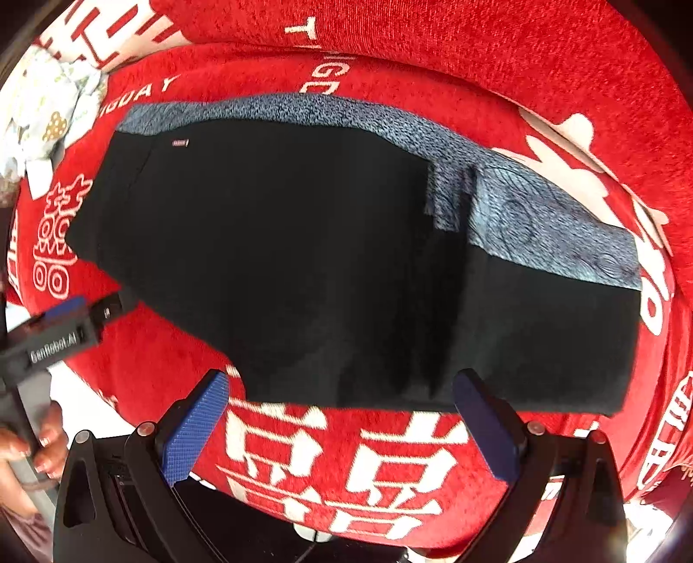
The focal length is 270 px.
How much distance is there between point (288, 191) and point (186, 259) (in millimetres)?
88

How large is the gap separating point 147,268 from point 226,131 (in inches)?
4.90

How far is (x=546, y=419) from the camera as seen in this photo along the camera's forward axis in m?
0.160

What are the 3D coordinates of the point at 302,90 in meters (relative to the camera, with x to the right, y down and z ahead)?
(-0.036, -0.183, 0.186)

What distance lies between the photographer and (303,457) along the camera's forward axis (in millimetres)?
179

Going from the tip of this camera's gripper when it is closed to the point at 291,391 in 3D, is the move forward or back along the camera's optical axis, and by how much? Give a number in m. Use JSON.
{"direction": "forward", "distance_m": 0.025}

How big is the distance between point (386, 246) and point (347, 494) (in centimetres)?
20.1

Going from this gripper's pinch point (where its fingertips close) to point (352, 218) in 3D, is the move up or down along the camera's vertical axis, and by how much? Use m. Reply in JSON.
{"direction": "up", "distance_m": 0.080}

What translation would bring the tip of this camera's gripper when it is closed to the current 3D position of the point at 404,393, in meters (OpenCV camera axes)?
(0.034, 0.019, 0.010)

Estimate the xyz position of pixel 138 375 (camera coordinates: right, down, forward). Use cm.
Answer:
(-20.6, 8.2, 20.2)

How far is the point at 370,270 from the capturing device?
0.150 m

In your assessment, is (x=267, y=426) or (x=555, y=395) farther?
(x=267, y=426)

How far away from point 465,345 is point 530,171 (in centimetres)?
14.0

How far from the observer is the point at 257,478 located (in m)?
0.189

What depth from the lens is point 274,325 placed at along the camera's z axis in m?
0.153

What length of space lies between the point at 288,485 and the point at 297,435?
6.3 cm

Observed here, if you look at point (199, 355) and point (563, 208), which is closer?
point (563, 208)

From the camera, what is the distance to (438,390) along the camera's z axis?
12.8 cm

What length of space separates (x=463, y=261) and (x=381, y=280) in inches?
1.86

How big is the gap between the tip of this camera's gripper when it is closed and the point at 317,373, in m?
0.027

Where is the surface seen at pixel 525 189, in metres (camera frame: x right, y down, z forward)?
(0.134, -0.076, 0.150)

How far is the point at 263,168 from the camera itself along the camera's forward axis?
15.9 cm

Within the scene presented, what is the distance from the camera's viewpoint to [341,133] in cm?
15.1

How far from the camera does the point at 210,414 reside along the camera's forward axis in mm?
91

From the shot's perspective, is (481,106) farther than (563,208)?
Yes
